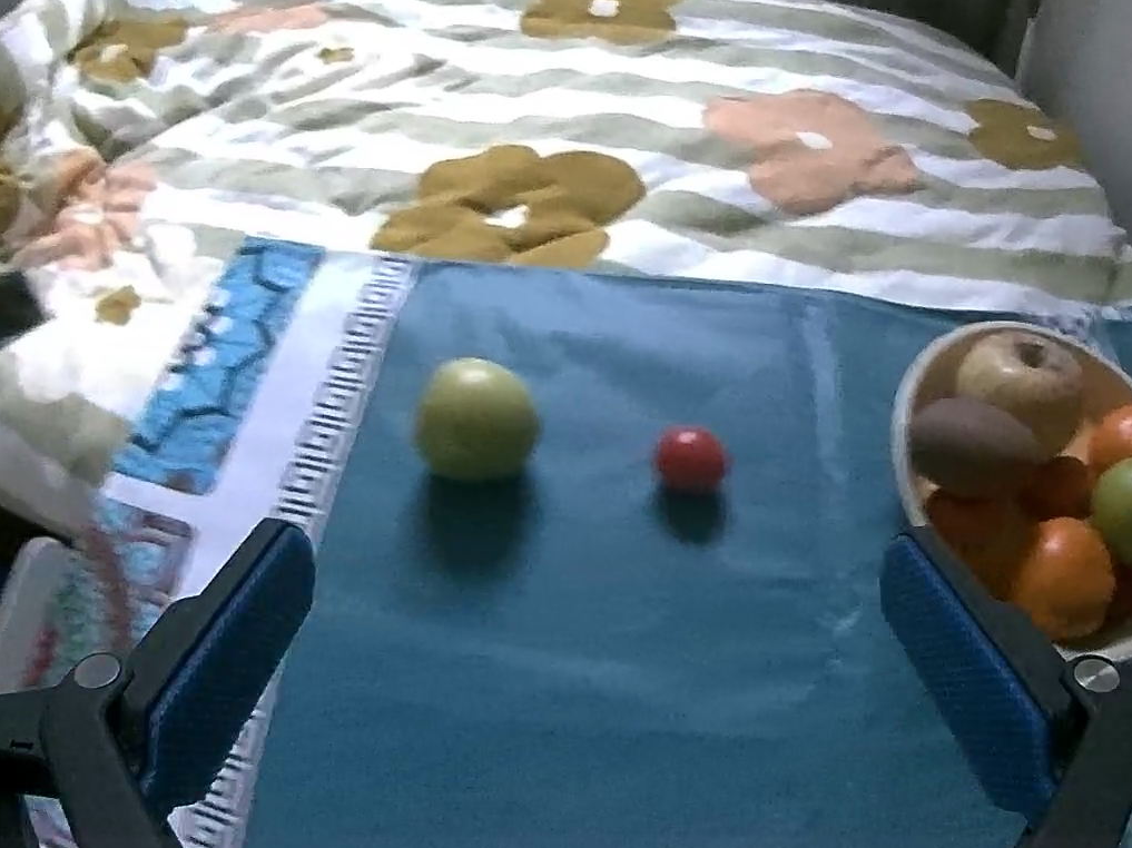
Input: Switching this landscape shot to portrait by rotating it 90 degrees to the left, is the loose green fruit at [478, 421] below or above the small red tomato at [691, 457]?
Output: below
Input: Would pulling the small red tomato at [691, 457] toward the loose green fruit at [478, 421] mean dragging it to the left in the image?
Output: yes
